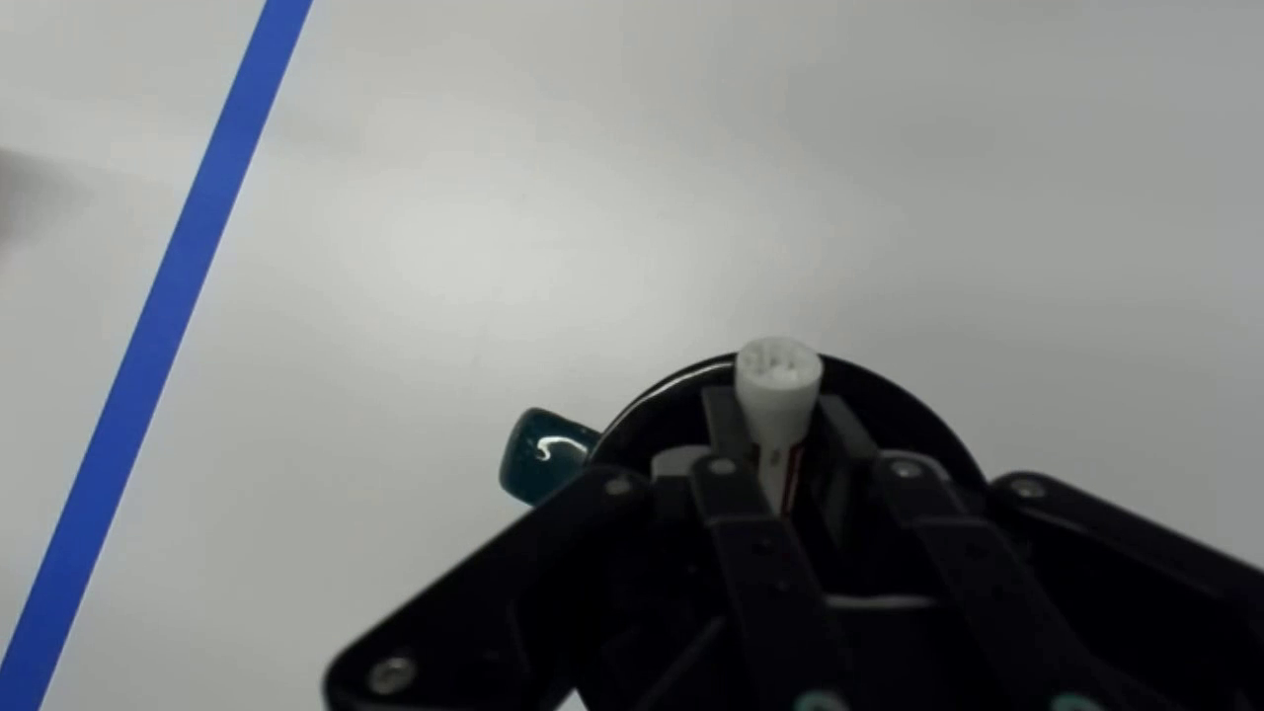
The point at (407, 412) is 0 mm above the table.
